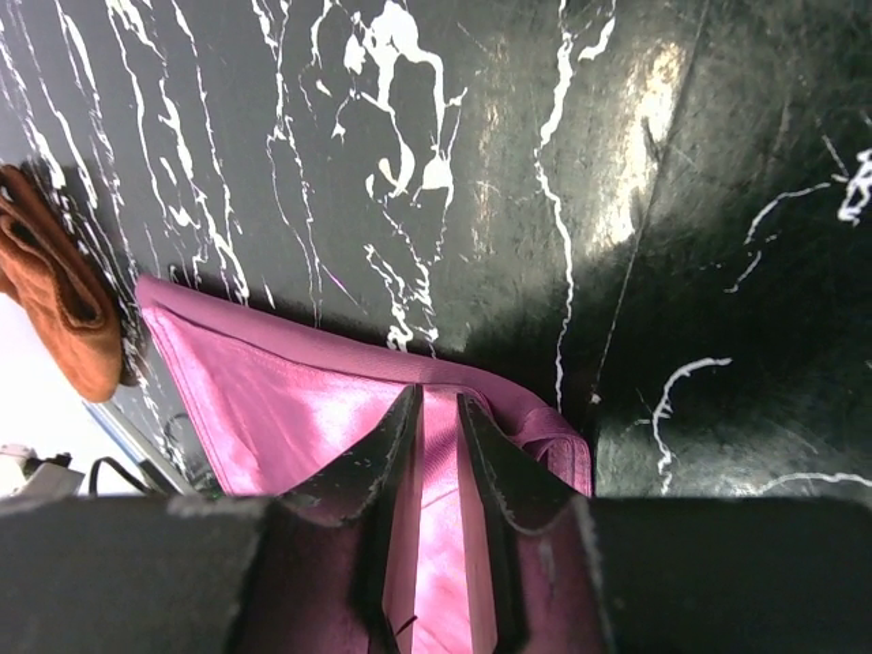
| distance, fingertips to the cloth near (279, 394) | 10 cm |
